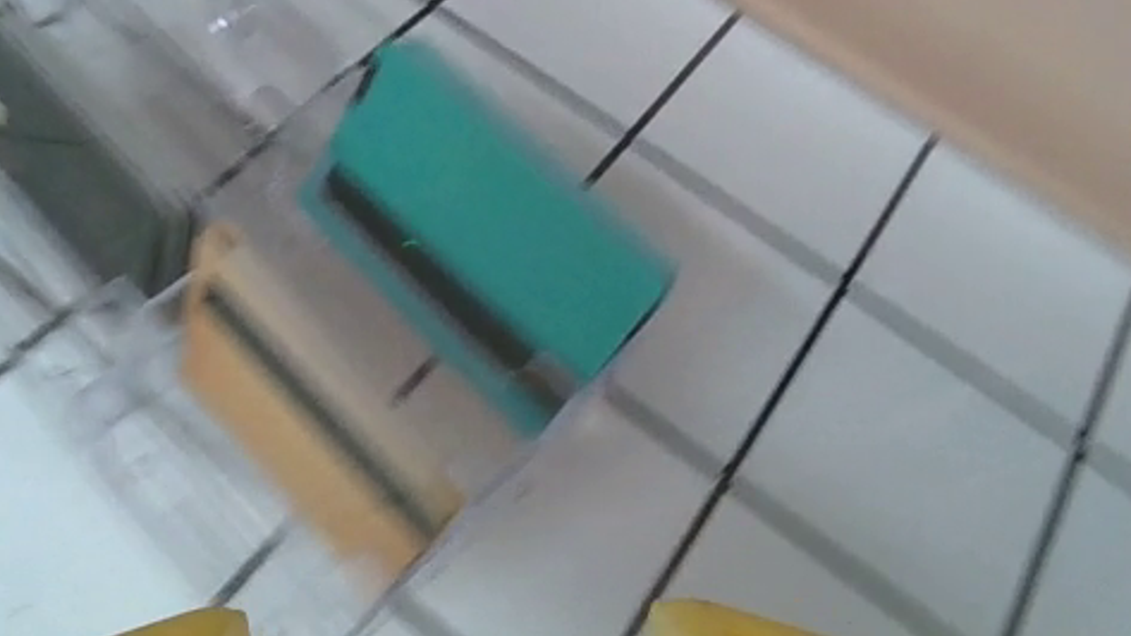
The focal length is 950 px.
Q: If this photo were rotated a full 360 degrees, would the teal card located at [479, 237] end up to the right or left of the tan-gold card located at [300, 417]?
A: Right
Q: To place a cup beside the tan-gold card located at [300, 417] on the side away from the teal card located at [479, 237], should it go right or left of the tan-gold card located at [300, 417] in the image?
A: Left
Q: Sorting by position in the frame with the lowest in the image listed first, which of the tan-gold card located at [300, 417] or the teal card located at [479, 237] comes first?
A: The tan-gold card
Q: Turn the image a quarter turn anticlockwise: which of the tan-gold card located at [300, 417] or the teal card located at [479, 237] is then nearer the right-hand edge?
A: The tan-gold card
